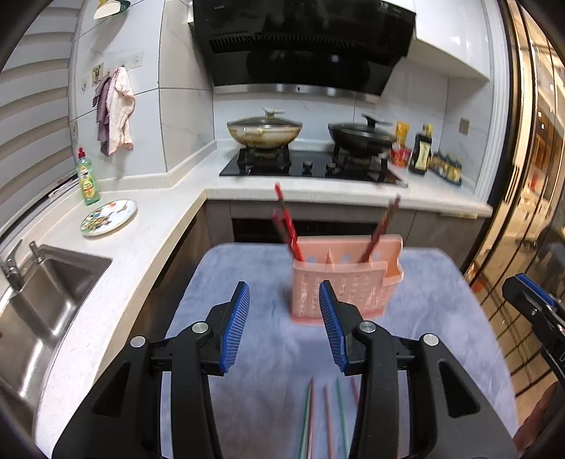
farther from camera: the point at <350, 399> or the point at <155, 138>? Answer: point at <155, 138>
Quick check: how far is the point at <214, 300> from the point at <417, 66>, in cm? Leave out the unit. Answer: 153.6
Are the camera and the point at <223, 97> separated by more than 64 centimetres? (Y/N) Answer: Y
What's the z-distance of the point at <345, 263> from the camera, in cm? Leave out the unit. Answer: 36.0
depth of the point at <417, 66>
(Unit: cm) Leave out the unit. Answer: 84.0
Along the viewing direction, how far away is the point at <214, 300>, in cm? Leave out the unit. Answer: 40.0
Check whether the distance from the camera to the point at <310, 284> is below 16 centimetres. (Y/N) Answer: N
